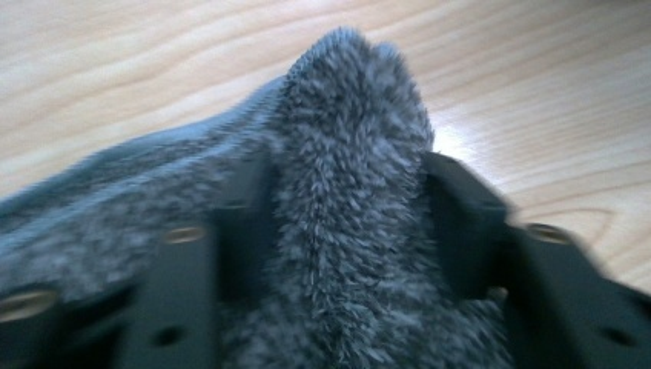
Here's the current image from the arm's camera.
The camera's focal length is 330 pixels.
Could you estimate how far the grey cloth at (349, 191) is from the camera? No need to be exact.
approximately 9 cm
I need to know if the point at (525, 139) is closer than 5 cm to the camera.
no
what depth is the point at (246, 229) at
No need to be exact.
approximately 7 cm
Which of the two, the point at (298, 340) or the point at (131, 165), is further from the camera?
the point at (131, 165)
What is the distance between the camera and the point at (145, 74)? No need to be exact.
approximately 14 cm
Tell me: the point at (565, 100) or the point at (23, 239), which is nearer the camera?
the point at (23, 239)
